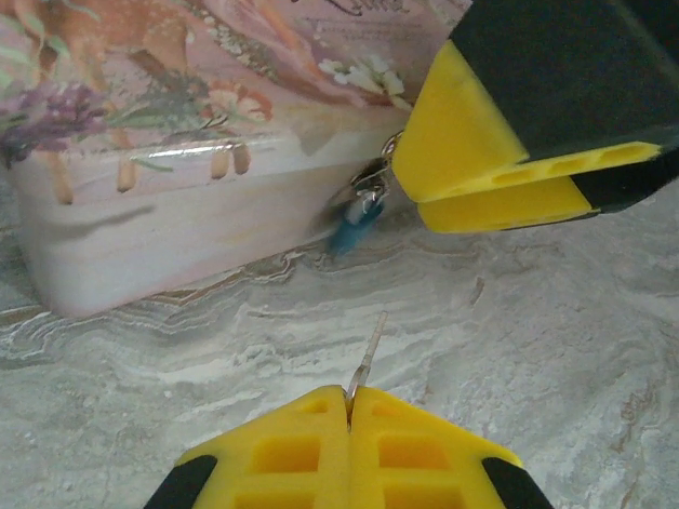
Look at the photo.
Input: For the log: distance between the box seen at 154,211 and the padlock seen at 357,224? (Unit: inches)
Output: roughly 3.6 inches
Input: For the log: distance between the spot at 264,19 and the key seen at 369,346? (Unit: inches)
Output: roughly 5.5 inches
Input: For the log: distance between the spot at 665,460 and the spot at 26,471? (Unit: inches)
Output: roughly 12.4 inches
